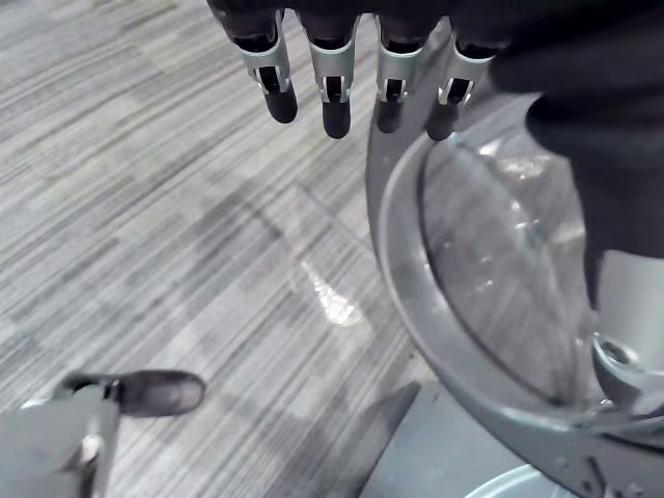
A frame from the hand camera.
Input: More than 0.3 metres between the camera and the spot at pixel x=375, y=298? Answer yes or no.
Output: yes
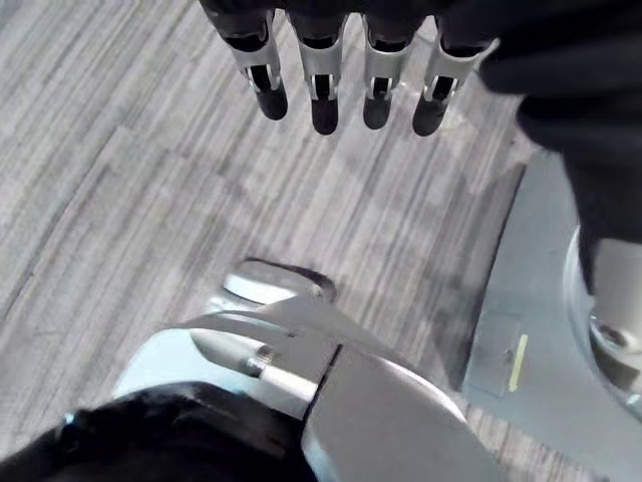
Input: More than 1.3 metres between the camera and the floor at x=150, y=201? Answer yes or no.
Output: no
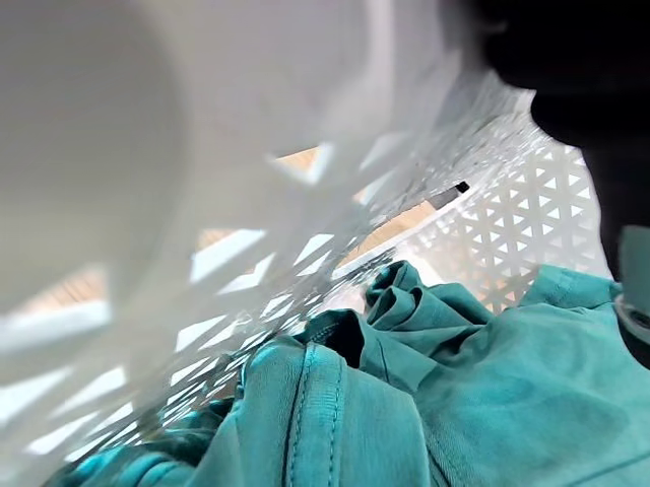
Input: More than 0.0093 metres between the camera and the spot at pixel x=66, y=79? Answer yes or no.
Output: yes
